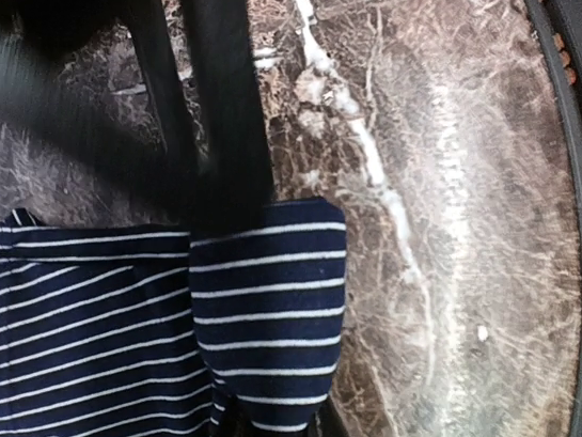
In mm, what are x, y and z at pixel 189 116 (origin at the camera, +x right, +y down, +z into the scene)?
(-32, -32, 109)

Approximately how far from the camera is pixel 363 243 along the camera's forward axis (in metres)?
0.116

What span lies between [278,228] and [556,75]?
0.130 meters

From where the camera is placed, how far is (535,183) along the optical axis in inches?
4.34

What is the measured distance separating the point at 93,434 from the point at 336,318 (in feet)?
0.377

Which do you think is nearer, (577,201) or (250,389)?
(250,389)

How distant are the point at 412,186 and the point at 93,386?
138 mm

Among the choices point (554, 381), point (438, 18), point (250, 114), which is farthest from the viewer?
point (438, 18)

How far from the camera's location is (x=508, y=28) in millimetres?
118

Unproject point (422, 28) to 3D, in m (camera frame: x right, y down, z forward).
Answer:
(0.052, -0.073, 0.123)

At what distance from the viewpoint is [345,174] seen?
12.0 cm

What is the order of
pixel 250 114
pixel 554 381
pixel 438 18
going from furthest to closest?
pixel 438 18 → pixel 554 381 → pixel 250 114

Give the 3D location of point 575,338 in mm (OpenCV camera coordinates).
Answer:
(103, 44, 101)

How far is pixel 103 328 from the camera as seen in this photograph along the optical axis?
0.392 ft

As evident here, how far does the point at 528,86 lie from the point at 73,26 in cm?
15.9

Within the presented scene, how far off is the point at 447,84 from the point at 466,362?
9.7 centimetres

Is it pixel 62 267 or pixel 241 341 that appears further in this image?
pixel 62 267

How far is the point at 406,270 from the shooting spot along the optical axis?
11.3cm

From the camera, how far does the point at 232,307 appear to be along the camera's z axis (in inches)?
3.22

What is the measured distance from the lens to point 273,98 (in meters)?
0.127

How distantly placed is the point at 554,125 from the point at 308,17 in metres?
0.105

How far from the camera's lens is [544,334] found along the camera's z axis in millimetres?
103
